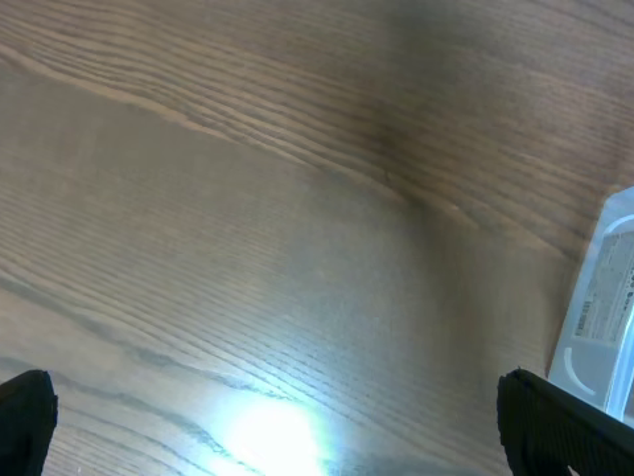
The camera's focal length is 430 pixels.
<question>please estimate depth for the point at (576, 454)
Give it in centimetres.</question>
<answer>Approx. 7.4 cm</answer>
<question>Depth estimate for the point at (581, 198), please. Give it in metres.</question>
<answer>Approx. 0.359 m</answer>
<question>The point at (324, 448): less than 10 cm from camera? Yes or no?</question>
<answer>No</answer>
